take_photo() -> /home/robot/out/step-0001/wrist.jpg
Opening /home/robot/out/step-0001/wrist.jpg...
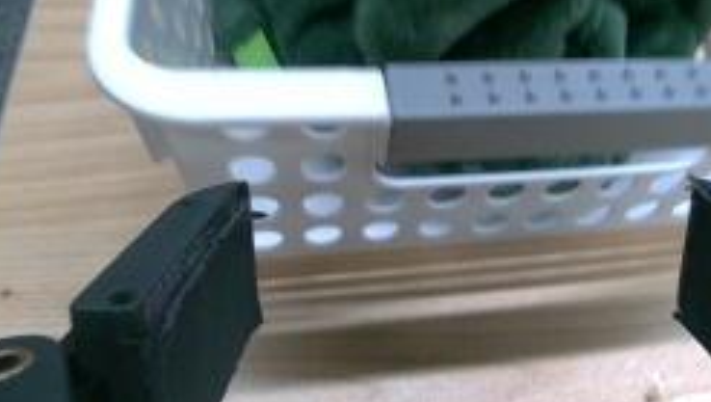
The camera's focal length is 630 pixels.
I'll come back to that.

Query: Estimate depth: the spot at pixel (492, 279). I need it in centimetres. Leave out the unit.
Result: 16.8
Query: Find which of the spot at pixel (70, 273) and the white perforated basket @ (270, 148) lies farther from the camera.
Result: spot at pixel (70, 273)
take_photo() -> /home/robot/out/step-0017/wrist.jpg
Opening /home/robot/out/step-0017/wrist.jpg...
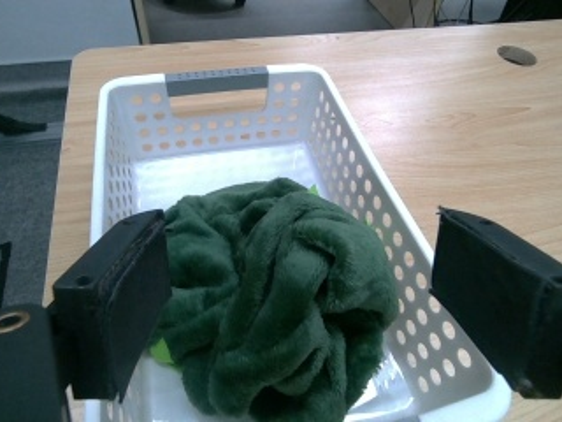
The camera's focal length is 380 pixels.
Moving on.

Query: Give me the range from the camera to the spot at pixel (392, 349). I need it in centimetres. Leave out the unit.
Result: 24.3
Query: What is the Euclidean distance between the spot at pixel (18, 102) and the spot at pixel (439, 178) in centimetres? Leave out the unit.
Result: 140.9
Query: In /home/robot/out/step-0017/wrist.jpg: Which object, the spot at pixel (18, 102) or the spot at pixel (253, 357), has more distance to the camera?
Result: spot at pixel (18, 102)
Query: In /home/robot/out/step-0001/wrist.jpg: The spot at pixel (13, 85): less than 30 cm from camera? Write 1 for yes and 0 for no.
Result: 1
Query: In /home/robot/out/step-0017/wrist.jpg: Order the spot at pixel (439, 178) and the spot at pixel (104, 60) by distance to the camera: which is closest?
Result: spot at pixel (439, 178)
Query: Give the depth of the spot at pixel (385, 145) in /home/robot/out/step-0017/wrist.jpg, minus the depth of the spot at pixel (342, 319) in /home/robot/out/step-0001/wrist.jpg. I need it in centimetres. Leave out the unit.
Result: 21.1
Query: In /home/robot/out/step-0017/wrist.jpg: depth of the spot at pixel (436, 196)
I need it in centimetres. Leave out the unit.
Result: 33.6
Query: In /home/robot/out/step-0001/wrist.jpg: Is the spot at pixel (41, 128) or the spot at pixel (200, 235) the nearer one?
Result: spot at pixel (200, 235)
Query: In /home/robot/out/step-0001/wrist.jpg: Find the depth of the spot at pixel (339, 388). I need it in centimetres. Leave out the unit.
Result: 15.1
